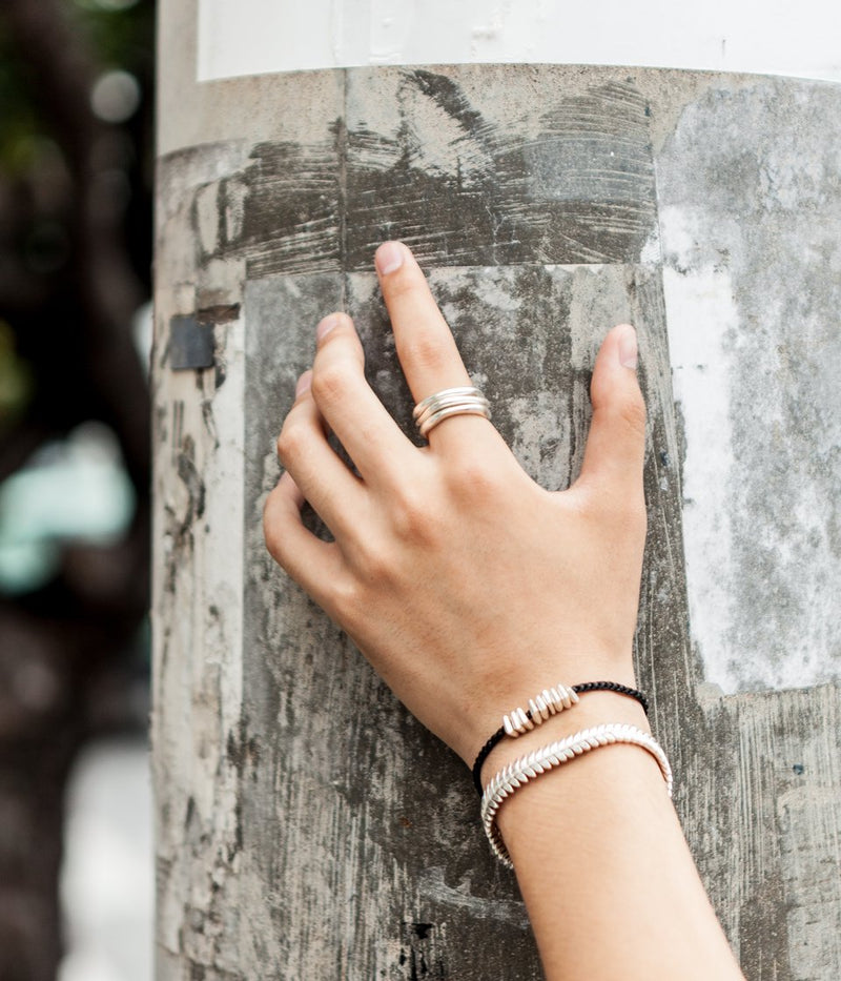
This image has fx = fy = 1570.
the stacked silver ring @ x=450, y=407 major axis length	2.4 cm
